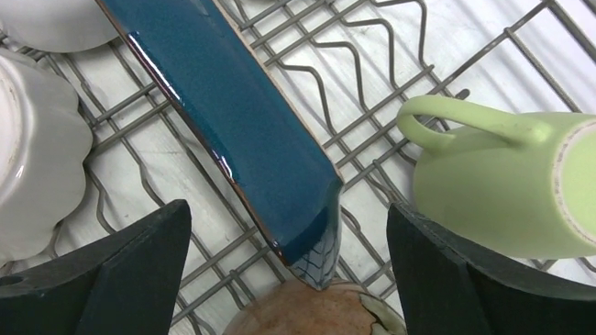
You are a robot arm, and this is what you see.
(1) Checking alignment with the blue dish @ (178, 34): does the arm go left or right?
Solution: Left
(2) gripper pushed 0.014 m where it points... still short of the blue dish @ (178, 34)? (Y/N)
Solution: Y
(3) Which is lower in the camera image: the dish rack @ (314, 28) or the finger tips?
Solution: The finger tips
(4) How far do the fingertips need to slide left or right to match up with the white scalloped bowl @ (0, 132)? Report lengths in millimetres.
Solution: 145 mm left
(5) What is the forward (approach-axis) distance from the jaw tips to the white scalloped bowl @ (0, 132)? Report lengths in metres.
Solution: About 0.06 m
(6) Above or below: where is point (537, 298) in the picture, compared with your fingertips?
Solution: Below
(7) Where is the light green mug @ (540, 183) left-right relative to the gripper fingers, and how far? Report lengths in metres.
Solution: 0.11 m right
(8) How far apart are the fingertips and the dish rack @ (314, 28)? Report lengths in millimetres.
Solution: About 179 mm
